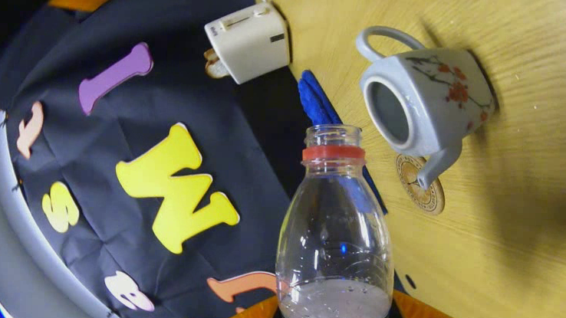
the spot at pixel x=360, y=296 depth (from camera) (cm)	7.7
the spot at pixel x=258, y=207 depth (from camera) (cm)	62.8
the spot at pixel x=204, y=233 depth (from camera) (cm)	65.1
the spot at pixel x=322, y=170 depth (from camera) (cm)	9.7
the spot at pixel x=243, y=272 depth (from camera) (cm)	64.4
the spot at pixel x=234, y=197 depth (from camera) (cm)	63.5
